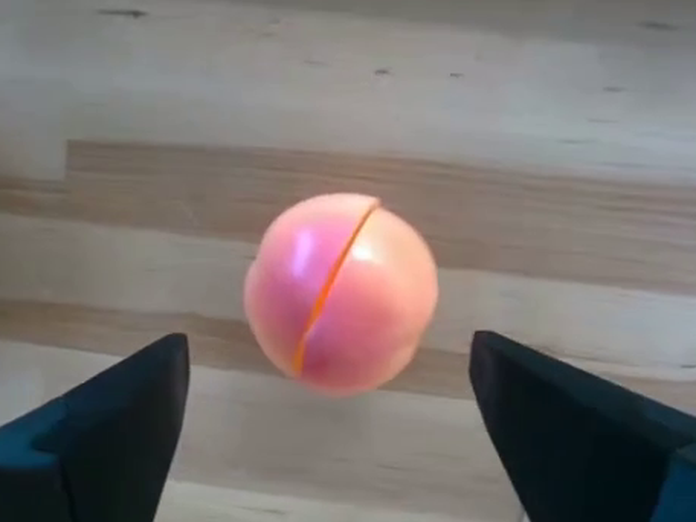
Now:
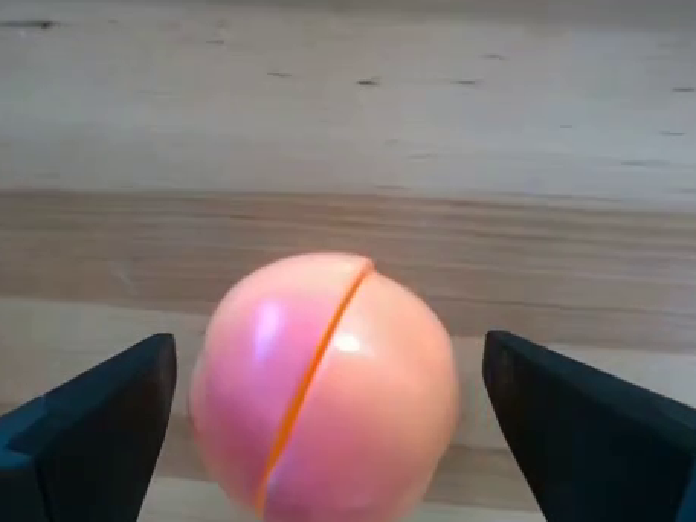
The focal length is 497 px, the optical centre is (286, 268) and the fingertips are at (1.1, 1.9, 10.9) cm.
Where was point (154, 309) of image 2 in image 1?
[213, 237]
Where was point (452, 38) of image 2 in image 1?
[446, 41]
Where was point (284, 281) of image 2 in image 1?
[318, 210]
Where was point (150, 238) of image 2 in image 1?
[211, 182]
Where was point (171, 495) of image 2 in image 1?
[217, 383]
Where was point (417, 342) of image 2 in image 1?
[408, 257]
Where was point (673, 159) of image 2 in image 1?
[601, 140]
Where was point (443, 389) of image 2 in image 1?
[425, 291]
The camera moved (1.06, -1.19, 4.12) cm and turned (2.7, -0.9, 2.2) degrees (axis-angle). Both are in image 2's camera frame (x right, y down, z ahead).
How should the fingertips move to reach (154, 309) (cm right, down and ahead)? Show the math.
In image 1: (213, 237)
Lens distortion: small
Without the rotation = (213, 237) rotated by (-2.7, 0.9, -2.2) degrees = (220, 263)
Shift in x = 220 − 154 = 66 px
Pixels from centre = 220 − 286 = -66 px
Depth = (focal length × move right − pixels from centre × move ahead) / shift = (497 × 1.06 − (-66) × 4.12) / 66 = (526.82 − (-271.92)) / 66 = 798.74 / 66 = 12.1 cm
Right of the camera = (x − centre x) × depth / focal length = (154 − 286) × 12.1 / 497 = -3.2 cm
Down from the camera = (y − centre y) × depth / focal length = (309 − 268) × 12.1 / 497 = 1.0 cm
Offset = (right, down, depth) − fingertips = (-3.2, 1.0, 12.1) − (1.1, 1.9, 10.9) = (-4.3, -0.9, 1.2) cm
Between the fingers? maybe
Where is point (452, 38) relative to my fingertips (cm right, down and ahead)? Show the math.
In image 1: (446, 41)
Lens distortion: small
Without the rotation = (446, 41) rotated by (-2.7, 0.9, -2.2) degrees = (443, 62)
Shift in y = 62 − 38 = 24 px
Pixels from centre = 62 − 268 = -206 px
Depth = (focal length × move down − pixels from centre × move ahead) / shift = (497 × (-1.19) − (-206) × 4.12) / 24 = (-591.43 − (-848.72)) / 24 = 257.29 / 24 = 10.7 cm
Right of the camera = (x − centre x) × depth / focal length = (452 − 286) × 10.7 / 497 = 3.6 cm
Down from the camera = (y − centre y) × depth / focal length = (38 − 268) × 10.7 / 497 = -5.0 cm
Offset = (right, down, depth) − fingertips = (3.6, -5.0, 10.7) − (1.1, 1.9, 10.9) = (2.5, -6.9, -0.2) cm
Between the fingers? no
